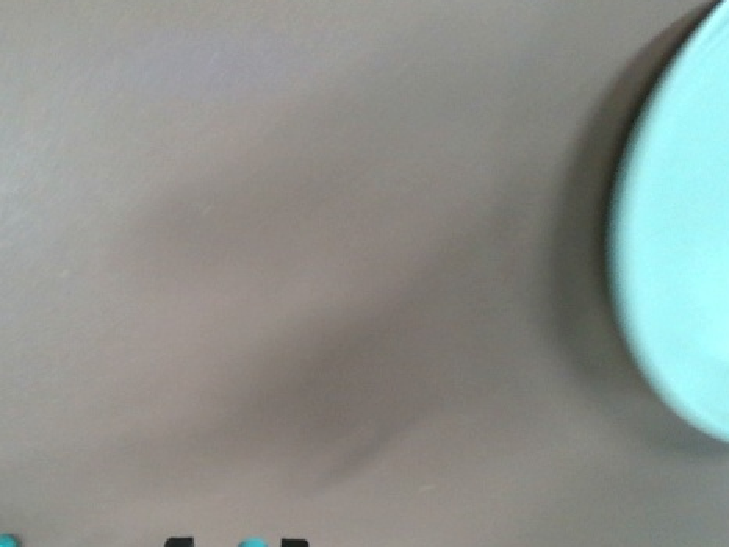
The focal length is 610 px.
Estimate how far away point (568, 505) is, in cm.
27.2
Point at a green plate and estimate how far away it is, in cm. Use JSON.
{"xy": [712, 244], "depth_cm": 24.2}
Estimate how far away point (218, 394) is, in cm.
23.5
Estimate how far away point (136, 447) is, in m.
0.236
